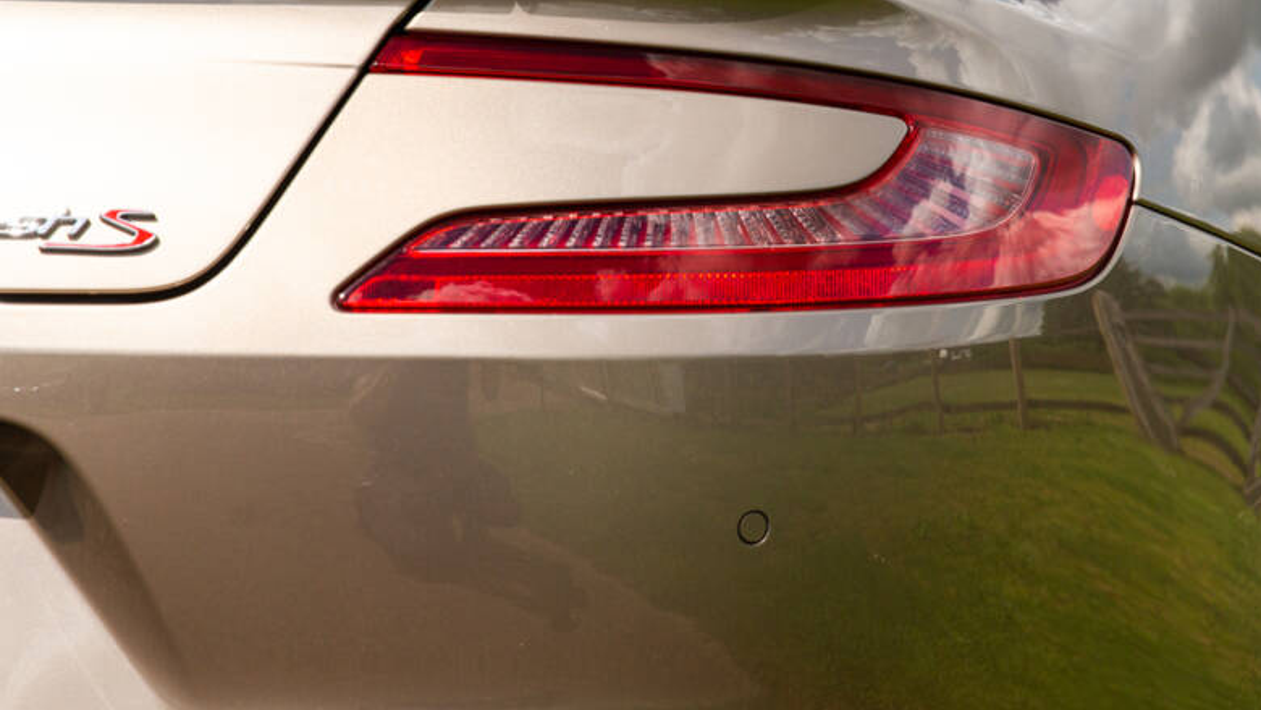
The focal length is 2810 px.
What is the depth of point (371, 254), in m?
1.48
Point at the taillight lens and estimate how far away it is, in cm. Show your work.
Position in the image: (771, 248)
Edges: (338, 300), (1127, 202)
Size in pixels = sqrt((1127 - 338)**2 + (300 - 202)**2) = 795 px
True size ~ 43.0 cm
Depth = focal length * true size / size in pixels = 2810 * 43.0 / 795 = 152.0 cm
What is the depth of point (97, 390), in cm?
146.3
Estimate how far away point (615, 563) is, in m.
1.48
